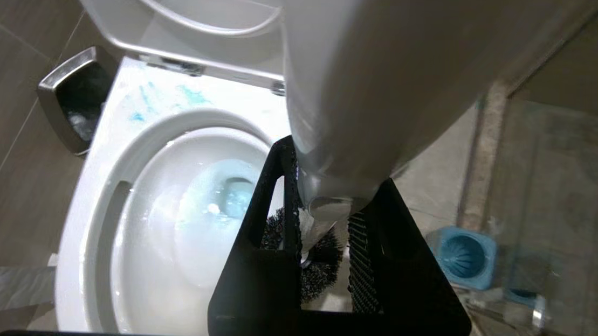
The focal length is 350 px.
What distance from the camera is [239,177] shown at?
0.685 m

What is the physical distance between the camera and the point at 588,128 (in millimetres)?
846

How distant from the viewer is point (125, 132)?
0.527 m

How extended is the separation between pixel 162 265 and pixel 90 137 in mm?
318

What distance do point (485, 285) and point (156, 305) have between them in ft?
1.932

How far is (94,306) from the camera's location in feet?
1.575

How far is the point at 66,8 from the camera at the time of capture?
2.433ft

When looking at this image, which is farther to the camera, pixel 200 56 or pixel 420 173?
pixel 420 173

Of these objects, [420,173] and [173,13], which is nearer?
[173,13]

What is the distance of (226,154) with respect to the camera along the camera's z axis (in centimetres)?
63.6

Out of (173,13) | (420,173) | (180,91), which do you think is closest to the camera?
(173,13)

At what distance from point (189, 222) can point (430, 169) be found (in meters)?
0.603

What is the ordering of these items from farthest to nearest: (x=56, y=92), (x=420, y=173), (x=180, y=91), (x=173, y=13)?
(x=420, y=173)
(x=56, y=92)
(x=180, y=91)
(x=173, y=13)

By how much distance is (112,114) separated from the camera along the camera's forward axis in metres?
0.537

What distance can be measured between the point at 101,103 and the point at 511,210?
1.004 metres

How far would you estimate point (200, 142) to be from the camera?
0.604m

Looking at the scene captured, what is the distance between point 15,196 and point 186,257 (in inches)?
18.22

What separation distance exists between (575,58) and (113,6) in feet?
2.652

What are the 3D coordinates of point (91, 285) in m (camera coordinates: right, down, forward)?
(-0.300, 0.170, 0.487)

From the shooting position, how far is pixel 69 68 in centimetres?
71.9

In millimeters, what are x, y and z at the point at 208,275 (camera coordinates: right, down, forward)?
(-162, 192, 613)

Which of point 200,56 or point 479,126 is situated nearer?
point 200,56

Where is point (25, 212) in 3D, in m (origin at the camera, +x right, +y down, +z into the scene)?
(-0.644, 0.106, 0.786)
